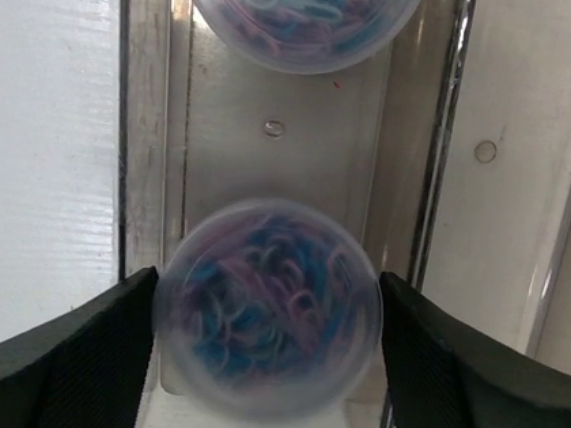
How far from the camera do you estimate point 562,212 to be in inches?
7.99

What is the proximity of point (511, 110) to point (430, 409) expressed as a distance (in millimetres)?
133

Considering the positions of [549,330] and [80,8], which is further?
[549,330]

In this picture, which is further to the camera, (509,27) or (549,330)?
(549,330)

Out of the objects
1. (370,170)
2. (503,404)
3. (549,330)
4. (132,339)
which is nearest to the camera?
(503,404)

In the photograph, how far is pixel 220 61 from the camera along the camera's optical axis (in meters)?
0.180

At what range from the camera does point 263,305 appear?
5.60 inches

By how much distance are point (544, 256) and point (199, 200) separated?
0.446 ft

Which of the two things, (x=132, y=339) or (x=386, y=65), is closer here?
(x=132, y=339)

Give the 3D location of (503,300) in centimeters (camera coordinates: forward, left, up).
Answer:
(21.3, -8.8, -3.5)

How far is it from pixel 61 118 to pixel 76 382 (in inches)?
4.57

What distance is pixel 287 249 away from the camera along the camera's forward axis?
0.145m

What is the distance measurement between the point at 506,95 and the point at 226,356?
0.132 meters

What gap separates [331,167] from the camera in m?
0.193

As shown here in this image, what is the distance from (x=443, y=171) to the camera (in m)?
0.196

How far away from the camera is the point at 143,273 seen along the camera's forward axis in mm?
139

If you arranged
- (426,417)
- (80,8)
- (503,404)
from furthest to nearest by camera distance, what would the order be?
(80,8) → (426,417) → (503,404)

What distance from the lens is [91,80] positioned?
180 millimetres

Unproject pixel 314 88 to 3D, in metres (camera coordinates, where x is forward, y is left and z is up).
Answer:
(0.184, -0.010, 0.043)

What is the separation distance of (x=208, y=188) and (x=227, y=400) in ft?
0.260

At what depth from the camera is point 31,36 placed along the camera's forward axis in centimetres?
17.4

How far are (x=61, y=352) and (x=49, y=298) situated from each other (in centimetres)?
12.6

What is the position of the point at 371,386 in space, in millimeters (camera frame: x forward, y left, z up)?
(222, -36, -72)
